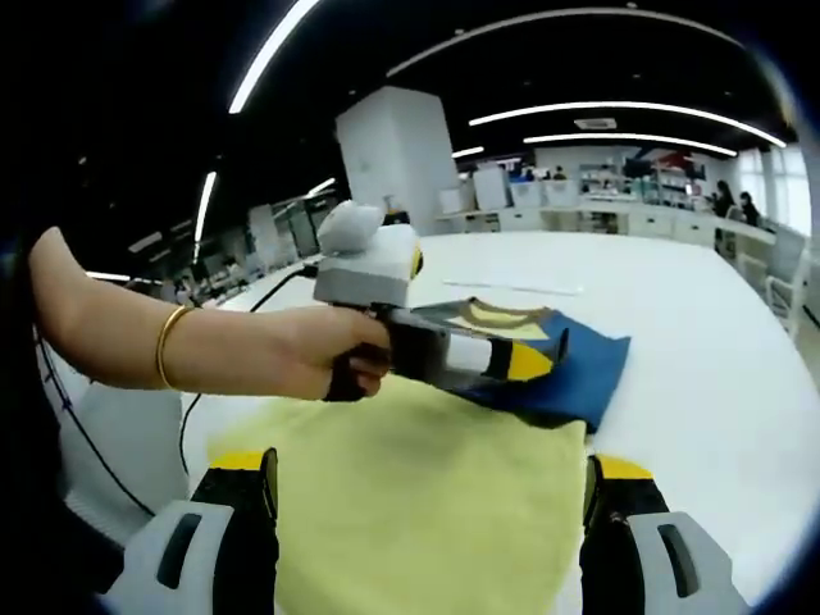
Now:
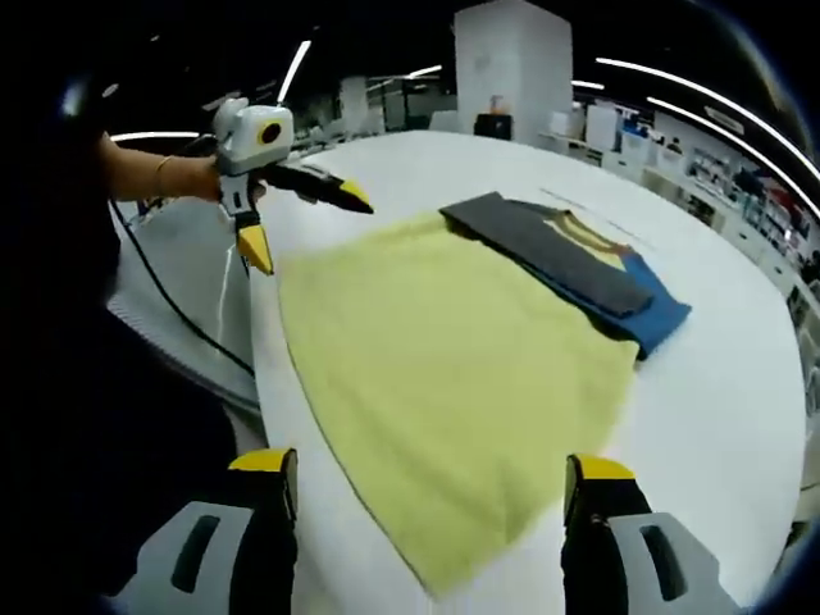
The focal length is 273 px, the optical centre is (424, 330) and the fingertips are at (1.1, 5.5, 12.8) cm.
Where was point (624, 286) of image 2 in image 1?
[550, 356]
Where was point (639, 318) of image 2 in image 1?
[577, 385]
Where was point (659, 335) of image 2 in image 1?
[604, 395]
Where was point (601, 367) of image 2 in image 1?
[548, 467]
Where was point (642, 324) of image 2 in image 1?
[582, 392]
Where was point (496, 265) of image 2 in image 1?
[410, 397]
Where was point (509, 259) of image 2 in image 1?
[423, 383]
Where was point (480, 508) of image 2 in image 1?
out of view
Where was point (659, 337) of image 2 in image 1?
[605, 398]
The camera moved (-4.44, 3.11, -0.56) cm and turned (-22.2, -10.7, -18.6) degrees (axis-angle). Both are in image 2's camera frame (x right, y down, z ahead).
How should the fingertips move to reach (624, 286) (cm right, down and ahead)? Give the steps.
Same point in image 1: (550, 356)
Lens distortion: too large to triangulate
Depth by eye ≈ 24.2 cm
Right of the camera ≈ 22.4 cm
Down from the camera ≈ -4.9 cm
From the fingertips = (right, down, depth) − fingertips = (22.4, -4.9, 24.2) − (1.1, 5.5, 12.8) = (21.3, -10.4, 11.4) cm
Between the fingers? no
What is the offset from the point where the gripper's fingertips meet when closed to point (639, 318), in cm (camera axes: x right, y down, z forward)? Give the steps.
Same point in image 1: (577, 385)
Lens distortion: too large to triangulate
Depth by eye ≈ 20.5 cm
Right of the camera ≈ 21.0 cm
Down from the camera ≈ -1.2 cm
From the fingertips = (right, down, depth) − fingertips = (21.0, -1.2, 20.5) − (1.1, 5.5, 12.8) = (19.9, -6.7, 7.7) cm
Between the fingers? no
